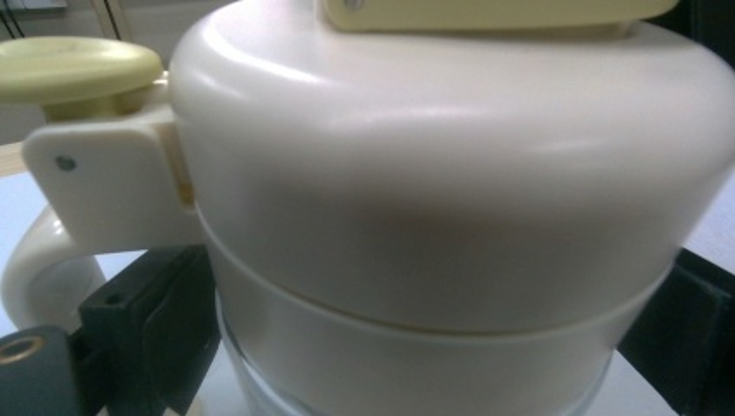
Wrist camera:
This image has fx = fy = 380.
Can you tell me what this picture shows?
A close-up of a glossy cream jug-like container with a curved handle and pale yellow parts on top, with dark gripper jaws on either side and a pale surface below.
camera to the cream jug at (451,215) distance pls
1.6 in
Order point (673,312) and point (557,153) by distance to the camera: which is closest?
point (557,153)
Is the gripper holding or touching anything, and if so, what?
It seems to be around a cream jug-like container, though contact isn't clear
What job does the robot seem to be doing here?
It seems to be grasping or positioning itself around a cream-coloured jug-like container.
Where along the depth axis is point (162,352), counting from the camera?
2.6 in
